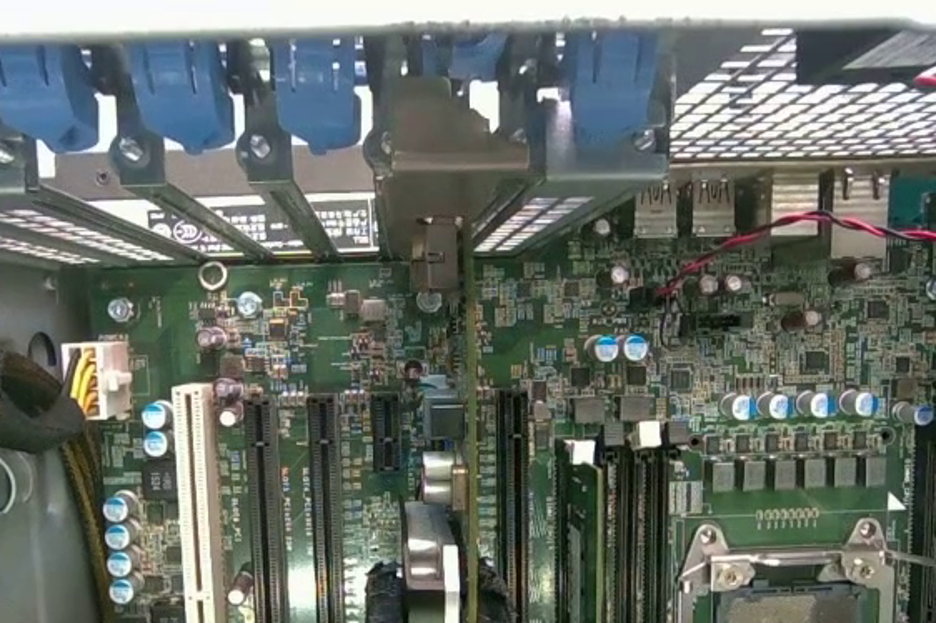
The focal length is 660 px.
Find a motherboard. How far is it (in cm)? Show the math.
Pixel: (700, 455)
Edges: (104, 455), (919, 493)
Span in the image = √((919 - 104)² + (493 - 455)²) = 816 px
Physical span ≈ 27.6 cm
Distance from the camera = focal length × physical span / span in the image = 660 × 27.6 / 816 = 22.3 cm
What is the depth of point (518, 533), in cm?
21.9
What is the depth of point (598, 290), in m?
0.215
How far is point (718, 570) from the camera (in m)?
0.221
